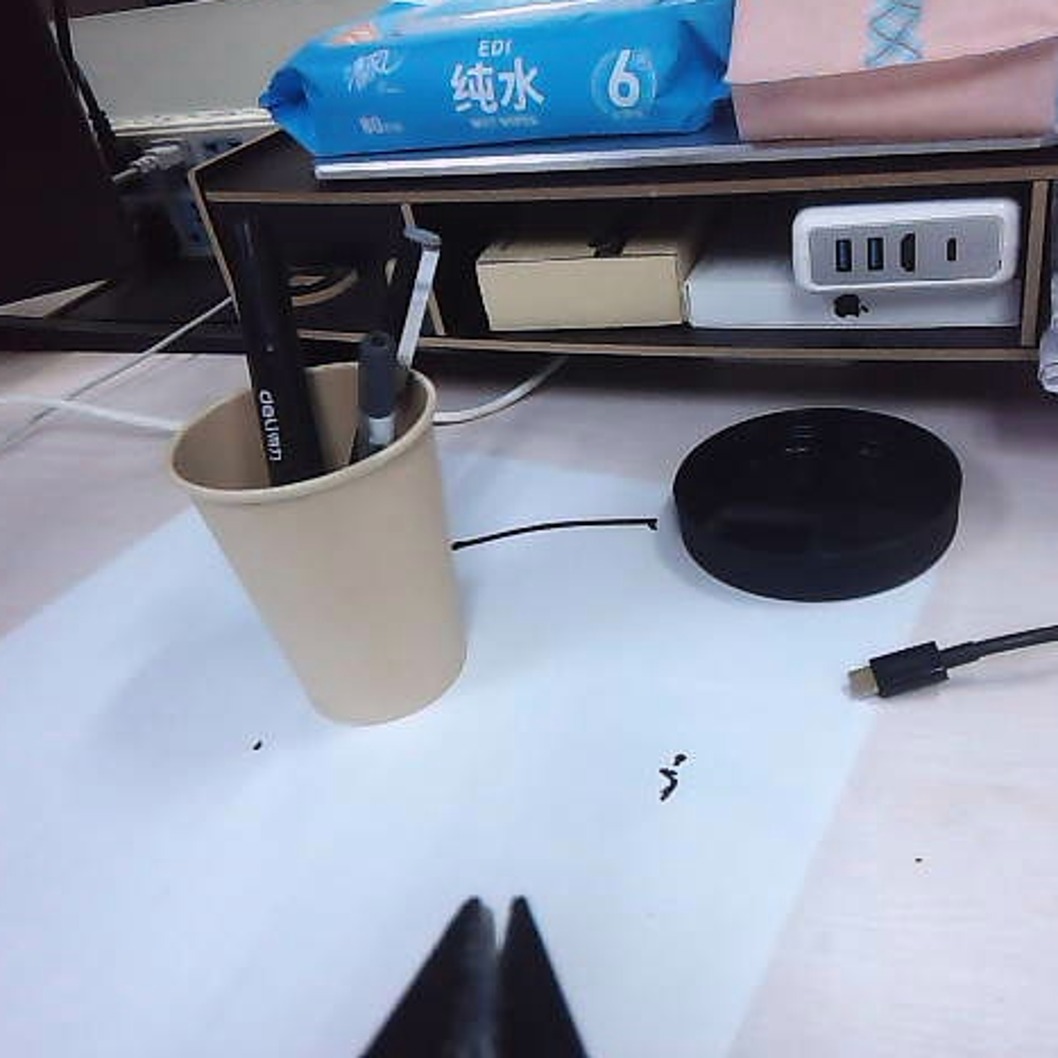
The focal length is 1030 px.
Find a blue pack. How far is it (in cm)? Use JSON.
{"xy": [578, 50], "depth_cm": 38.0}
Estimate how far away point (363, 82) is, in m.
0.41
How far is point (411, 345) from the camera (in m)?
0.30
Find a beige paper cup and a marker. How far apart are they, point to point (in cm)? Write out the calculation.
Beige paper cup: pixel (338, 553), depth ≈ 27.9 cm
Marker: pixel (261, 288), depth ≈ 29.2 cm
Gap across the image ≈ 7.9 cm
Depth gap = 29.2 - 27.9 = 1.3 cm
Straight-line distance = sqrt(gap across the image^2 + depth gap^2) = sqrt(7.9^2 + 1.3^2) = 8.0 cm
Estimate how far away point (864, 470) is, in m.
0.38
